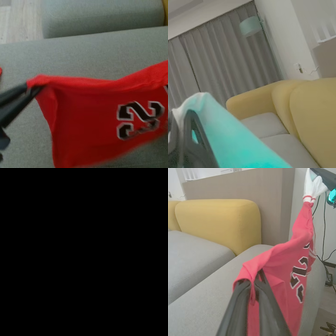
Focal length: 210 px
Operator: what is the distance from camera to the surface at (177, 97) minus the distance to the surface at (299, 113)
Answer in a sentence.
Robot: The surface at (177, 97) is farther from the camera than the surface at (299, 113) by 2.57 m.
Operator: How far off is the surface at (177, 97) from the surface at (268, 99)? Answer in a sentence.
Robot: Measured point to point, the surface at (268, 99) and the surface at (177, 97) are 1.86 m apart.
Operator: Is it the surface at (268, 99) or the surface at (264, 46) that's farther from the camera? Answer in a sentence.
Robot: Seen from the camera, of the surface at (268, 99) and the surface at (264, 46) the further one is the surface at (264, 46).
Operator: Need the camera-distance difference: the surface at (238, 31) minus the surface at (257, 112). Use a full sentence.
Robot: The distance from the camera to the surface at (238, 31) minus the distance to the surface at (257, 112) comes out to 0.95 m.
Operator: How far back from the lens is the surface at (213, 1)? Answer in a sentence.
Robot: The range from the camera to the surface at (213, 1) is 3.99 m.
